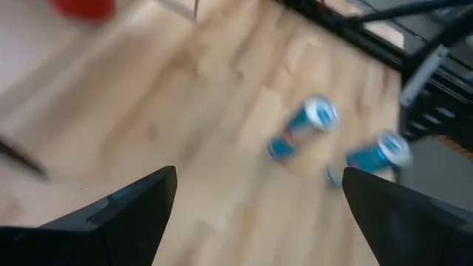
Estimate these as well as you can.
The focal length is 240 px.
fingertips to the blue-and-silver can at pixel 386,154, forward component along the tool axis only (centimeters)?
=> 19.8 centimetres
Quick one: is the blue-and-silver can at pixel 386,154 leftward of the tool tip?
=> no
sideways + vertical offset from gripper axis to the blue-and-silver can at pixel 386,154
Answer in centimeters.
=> right: 19.0 centimetres, down: 7.9 centimetres
